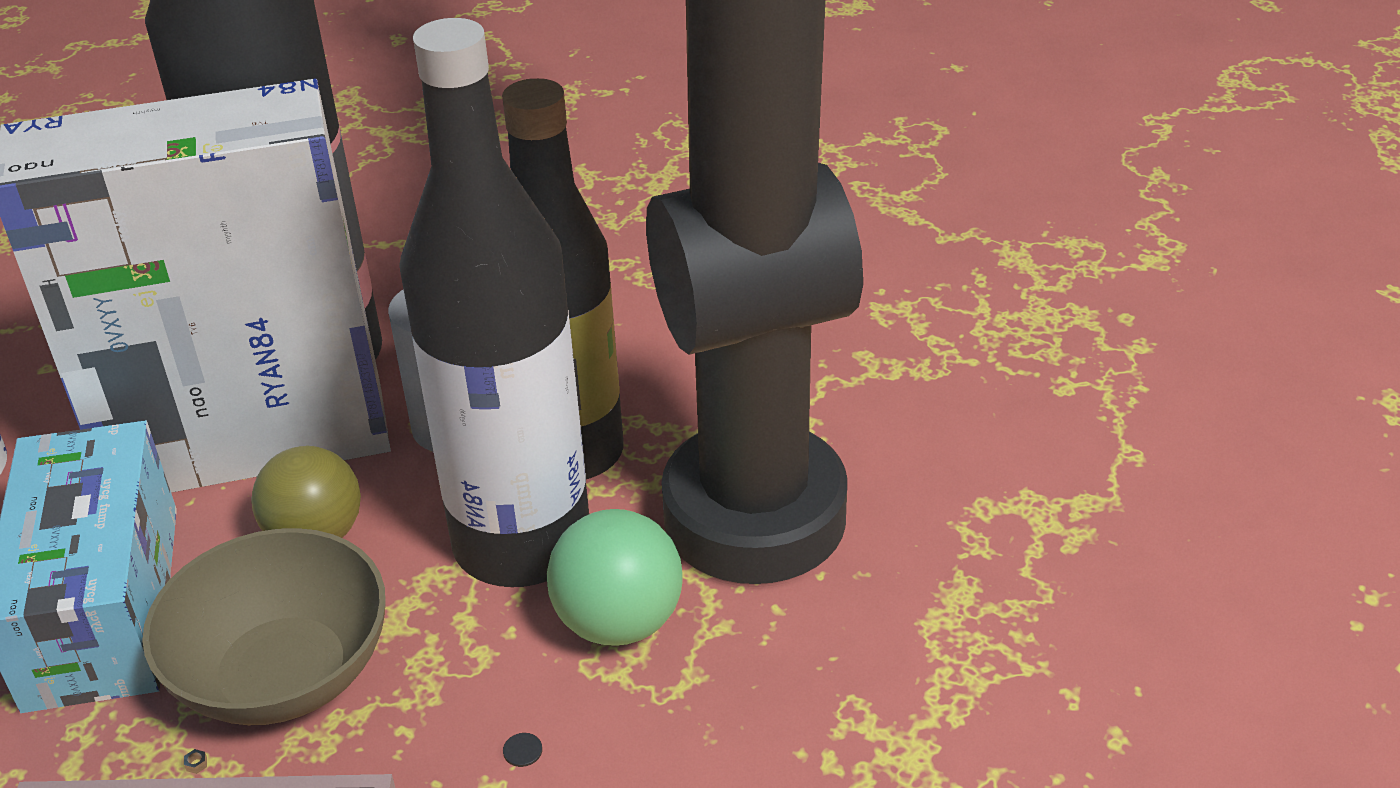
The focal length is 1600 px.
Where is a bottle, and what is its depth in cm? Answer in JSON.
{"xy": [489, 329], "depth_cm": 73.1}
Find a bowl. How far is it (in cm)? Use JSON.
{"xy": [266, 625], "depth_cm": 82.1}
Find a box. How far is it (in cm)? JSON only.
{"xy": [198, 276], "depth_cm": 82.1}
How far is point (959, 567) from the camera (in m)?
0.84
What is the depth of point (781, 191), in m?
0.70
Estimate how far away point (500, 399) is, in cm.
75.9
